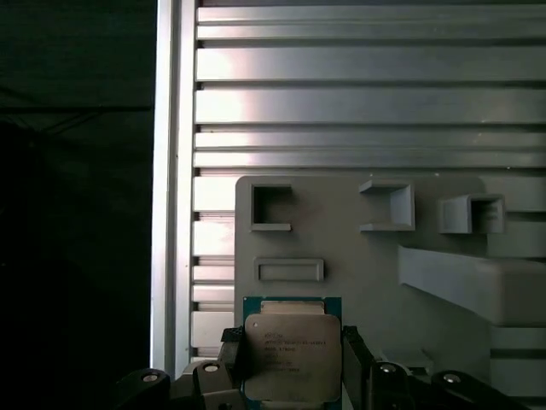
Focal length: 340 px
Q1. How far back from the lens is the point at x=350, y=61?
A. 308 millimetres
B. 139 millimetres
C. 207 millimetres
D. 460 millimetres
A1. A

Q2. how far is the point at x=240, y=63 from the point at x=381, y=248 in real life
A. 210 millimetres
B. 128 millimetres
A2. A

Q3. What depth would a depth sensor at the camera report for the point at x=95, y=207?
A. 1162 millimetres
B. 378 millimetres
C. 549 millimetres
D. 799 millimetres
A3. A

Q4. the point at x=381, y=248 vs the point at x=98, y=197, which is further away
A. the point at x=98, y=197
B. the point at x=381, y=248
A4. A

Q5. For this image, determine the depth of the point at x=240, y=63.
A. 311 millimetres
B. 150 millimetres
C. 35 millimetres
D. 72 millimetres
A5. A

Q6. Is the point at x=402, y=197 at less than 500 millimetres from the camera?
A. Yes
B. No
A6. A

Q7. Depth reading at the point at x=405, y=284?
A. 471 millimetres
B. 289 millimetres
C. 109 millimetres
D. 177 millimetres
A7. B

